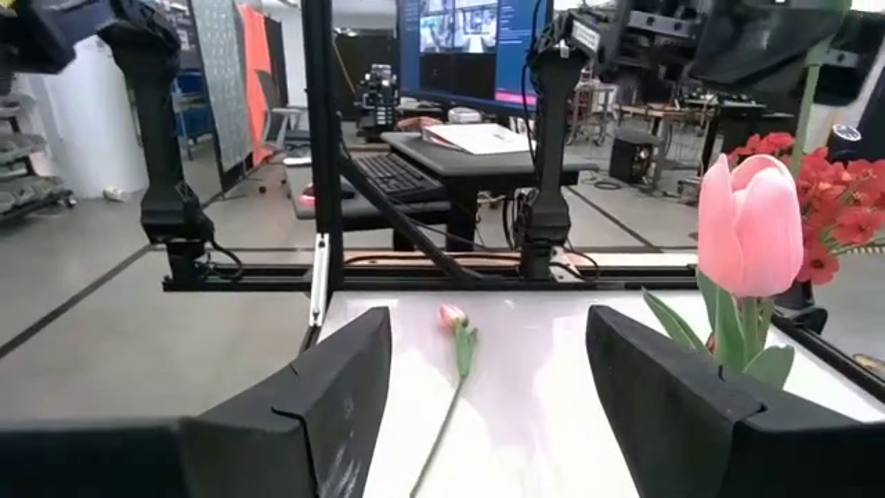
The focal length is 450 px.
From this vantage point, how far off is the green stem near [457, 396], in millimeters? 544 mm.
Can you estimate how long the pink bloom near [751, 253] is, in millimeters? 44 mm.
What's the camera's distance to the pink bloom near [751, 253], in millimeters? 141 mm.
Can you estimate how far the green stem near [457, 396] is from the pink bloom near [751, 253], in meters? 0.448 m.
